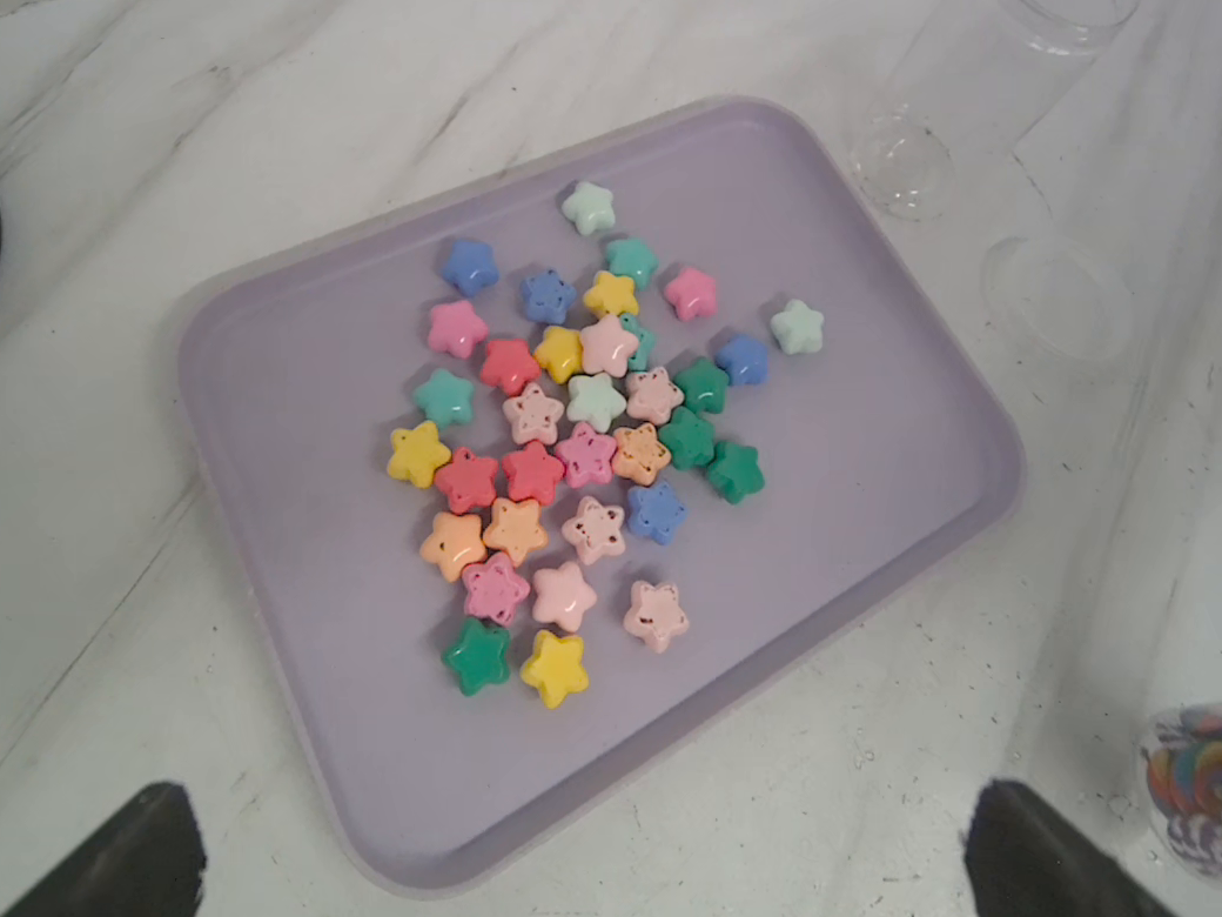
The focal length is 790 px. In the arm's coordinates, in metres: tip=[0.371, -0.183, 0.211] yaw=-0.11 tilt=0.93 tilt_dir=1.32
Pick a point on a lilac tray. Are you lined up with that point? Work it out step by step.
Lilac tray: at (875, 422)
Where the gripper would land if lowered vertically: (466, 795)
Offset right in the image: about 0.170 m
Offset up in the image: about 0.134 m
Image right, in the arm's axes = (cos(yaw), sin(yaw)) = (cos(-0.11), sin(-0.11)) = (0.994, -0.110)
Image up, in the arm's axes = (-sin(yaw), cos(yaw)) = (0.110, 0.994)
Move = offset right * image right + offset up * image up = 0.170 * (0.994, -0.110) + 0.134 * (0.110, 0.994) = (0.184, 0.114) m
New position = tip + move = (0.371, -0.183) + (0.184, 0.114) = (0.555, -0.069) m
Distance to move = sqrt(0.184^2 + 0.114^2) = 0.216 m
Lined up (within 0.02 m)? 0.216 >= 0.02, so no
